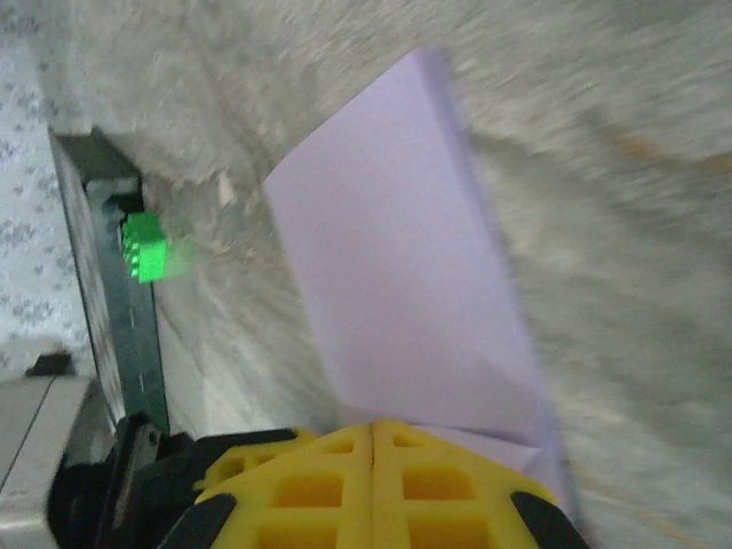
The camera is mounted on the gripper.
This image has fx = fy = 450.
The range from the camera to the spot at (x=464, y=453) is 8 cm.
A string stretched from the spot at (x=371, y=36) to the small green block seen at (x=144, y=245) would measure 28 cm.
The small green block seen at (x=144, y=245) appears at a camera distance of 34 cm.
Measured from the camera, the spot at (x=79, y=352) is 68 cm away.
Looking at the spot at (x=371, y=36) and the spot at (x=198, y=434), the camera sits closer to the spot at (x=371, y=36).
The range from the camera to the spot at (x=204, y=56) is 22 cm.
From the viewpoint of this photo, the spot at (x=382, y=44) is 12 cm away.
